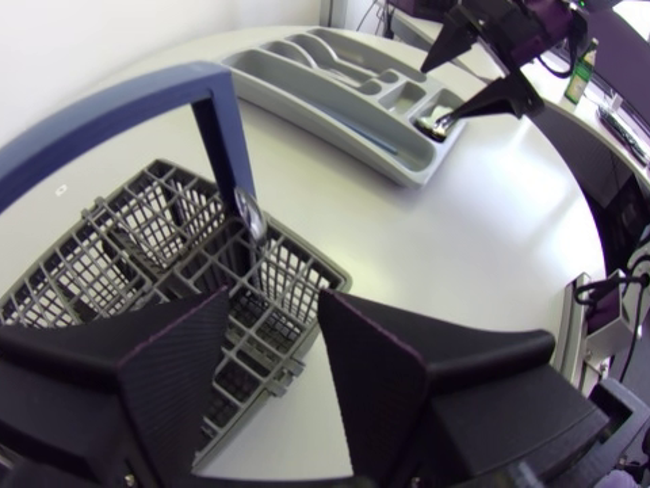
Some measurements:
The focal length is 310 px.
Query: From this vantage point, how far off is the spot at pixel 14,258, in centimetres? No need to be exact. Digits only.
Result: 22
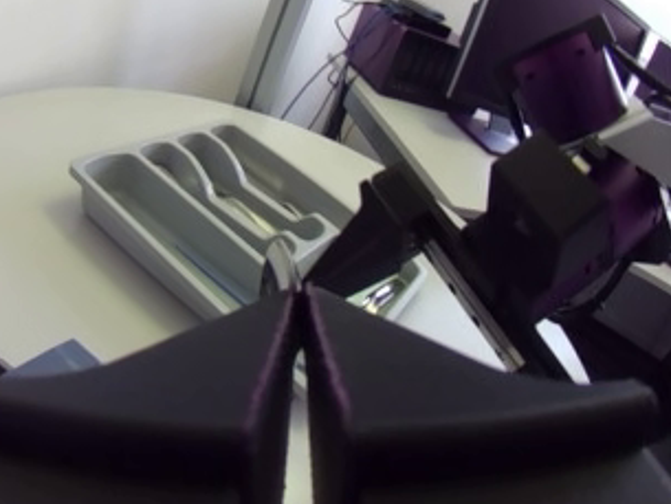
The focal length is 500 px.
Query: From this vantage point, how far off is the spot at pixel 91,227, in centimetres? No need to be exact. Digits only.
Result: 50
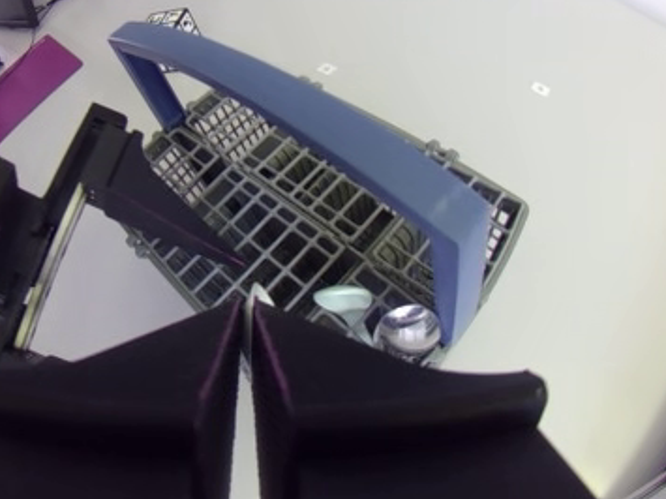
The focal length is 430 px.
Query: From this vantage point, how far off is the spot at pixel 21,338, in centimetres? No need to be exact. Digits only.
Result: 14
